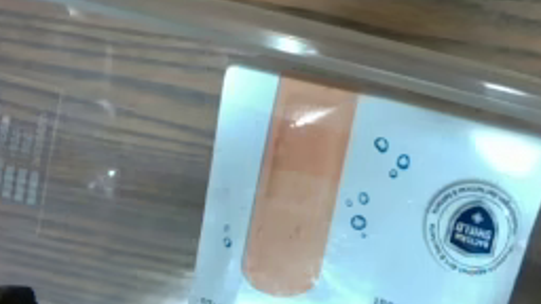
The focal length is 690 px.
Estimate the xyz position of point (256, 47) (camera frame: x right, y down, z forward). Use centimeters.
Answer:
(-0.4, -3.2, 20.4)

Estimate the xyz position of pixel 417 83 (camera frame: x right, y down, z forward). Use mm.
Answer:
(43, -20, 197)

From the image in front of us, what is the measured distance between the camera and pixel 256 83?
0.159m

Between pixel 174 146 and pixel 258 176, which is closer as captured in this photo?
pixel 258 176

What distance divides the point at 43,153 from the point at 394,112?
5.05 inches

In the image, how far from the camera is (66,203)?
22.7 centimetres

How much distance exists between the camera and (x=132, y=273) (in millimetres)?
228

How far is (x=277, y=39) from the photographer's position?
20.2cm

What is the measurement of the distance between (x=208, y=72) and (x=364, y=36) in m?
0.049

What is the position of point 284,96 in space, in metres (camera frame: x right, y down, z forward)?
(0.003, -0.013, 0.155)

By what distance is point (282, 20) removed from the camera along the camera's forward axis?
0.201 m

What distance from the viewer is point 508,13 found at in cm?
18.8

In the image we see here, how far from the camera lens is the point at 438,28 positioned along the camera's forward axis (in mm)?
192

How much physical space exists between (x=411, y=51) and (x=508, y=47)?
0.028m

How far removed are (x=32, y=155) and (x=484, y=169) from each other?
0.484ft

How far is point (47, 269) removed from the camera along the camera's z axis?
234 mm

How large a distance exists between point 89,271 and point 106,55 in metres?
0.070

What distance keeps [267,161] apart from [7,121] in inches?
4.21

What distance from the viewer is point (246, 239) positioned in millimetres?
162
